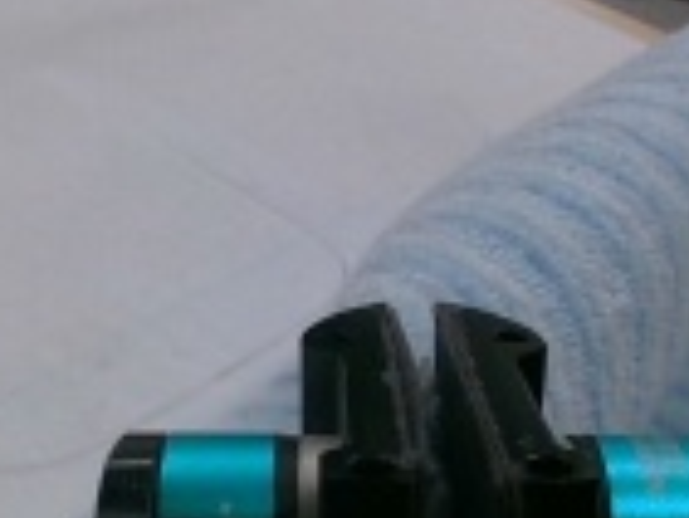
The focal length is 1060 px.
depth at the cloth at pixel (642, 202): 19 cm
pixel (471, 452) depth (from camera): 8 cm
camera depth of pixel (153, 217): 31 cm
distance between the cloth at pixel (642, 202) and pixel (471, 452): 12 cm
pixel (153, 217) → pixel (261, 398) length: 8 cm
